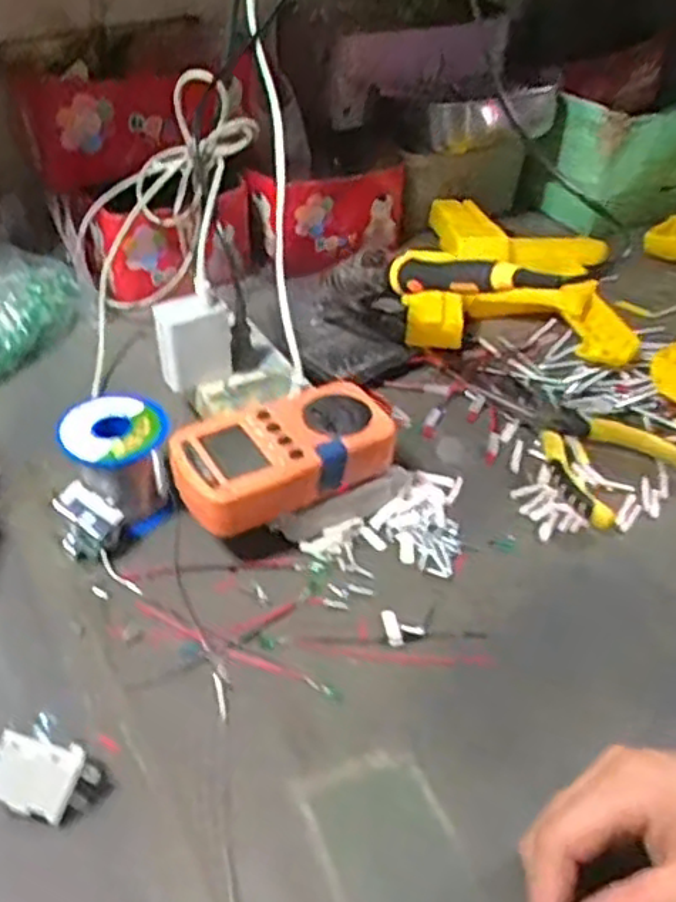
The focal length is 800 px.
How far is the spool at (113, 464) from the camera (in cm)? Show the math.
Edge pixels: (136, 395), (136, 534)
True size ≈ 8.8 cm
Apparent size = 534 - 395 = 139 px
Depth = focal length · true size / apparent size = 800 · 8.8 / 139 = 50.6 cm
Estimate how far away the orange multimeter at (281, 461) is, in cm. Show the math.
Edge pixels: (177, 493), (393, 419)
True size ≈ 13.7 cm
Apparent size = √((393 - 177)² + (493 - 419)²) = 228 px
Depth = focal length · true size / apparent size = 800 · 13.7 / 228 = 48.1 cm
